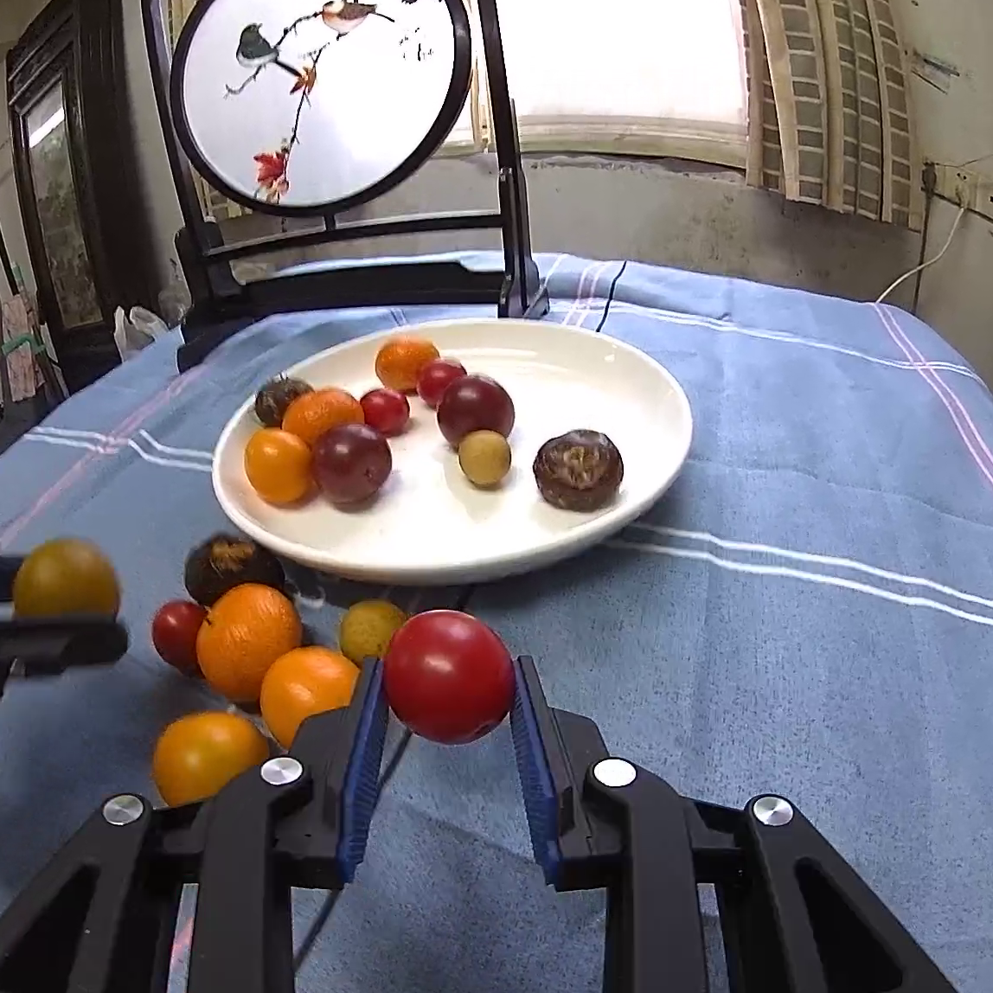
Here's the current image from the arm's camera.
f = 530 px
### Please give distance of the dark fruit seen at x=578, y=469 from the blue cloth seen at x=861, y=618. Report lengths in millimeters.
143 mm

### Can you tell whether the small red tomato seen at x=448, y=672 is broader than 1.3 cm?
Yep

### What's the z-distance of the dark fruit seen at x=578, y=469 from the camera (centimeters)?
23 cm

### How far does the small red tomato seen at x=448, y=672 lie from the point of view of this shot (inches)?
4 in

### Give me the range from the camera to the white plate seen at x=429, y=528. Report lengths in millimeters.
242 mm

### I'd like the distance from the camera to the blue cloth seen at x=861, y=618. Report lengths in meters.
0.17 m

